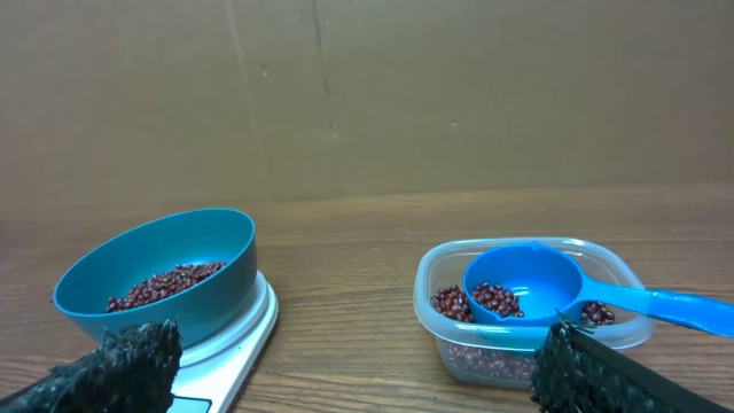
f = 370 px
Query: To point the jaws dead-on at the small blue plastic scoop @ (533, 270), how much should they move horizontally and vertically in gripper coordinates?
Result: The alignment correction needed for the small blue plastic scoop @ (533, 270) in the tool frame is 14.4 cm right and 11.2 cm down.
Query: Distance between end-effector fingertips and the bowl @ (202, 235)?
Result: The fingertips are 36.4 cm from the bowl @ (202, 235).
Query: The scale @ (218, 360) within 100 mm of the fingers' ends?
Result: No
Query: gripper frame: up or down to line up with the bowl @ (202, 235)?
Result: In the gripper's own frame, the vertical direction toward the bowl @ (202, 235) is down.
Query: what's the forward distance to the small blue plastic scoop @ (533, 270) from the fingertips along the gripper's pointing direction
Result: It's 19.6 cm.
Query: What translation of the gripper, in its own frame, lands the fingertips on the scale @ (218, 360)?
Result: The fingertips will meet the scale @ (218, 360) after a gripper-frame move of 12.5 cm left, 18.0 cm down and 15.8 cm forward.
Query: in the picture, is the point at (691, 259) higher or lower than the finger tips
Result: The point at (691, 259) is higher in the picture.
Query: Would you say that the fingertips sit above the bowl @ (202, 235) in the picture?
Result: No.
